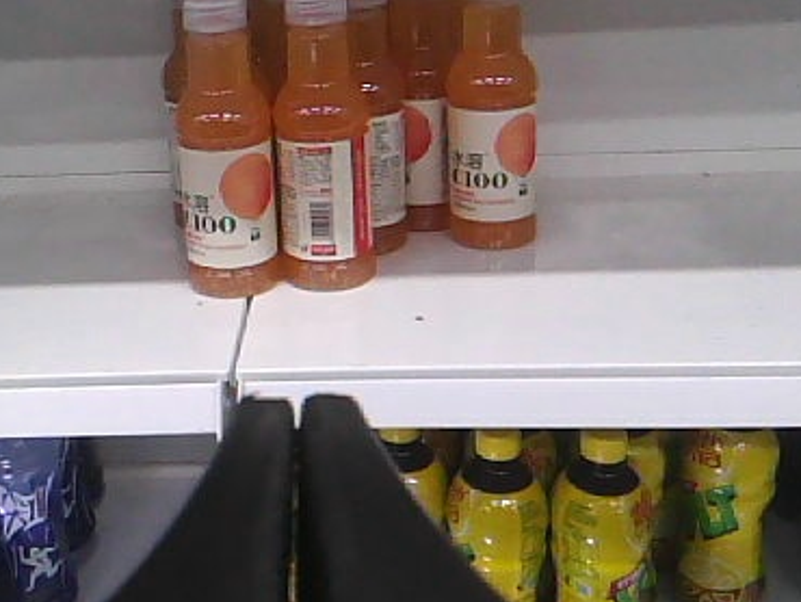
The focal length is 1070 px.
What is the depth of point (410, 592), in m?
0.078
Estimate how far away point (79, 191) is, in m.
0.940
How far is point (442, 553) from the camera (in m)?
0.085
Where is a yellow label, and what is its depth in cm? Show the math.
Position in the image: (600, 531)
Endpoints: (559, 578), (641, 578)
Span in pixels = 641 - 559 = 82 px
Actual span ≈ 5.3 cm
Depth = focal length · actual span / span in pixels = 1070 · 5.3 / 82 = 69.2 cm
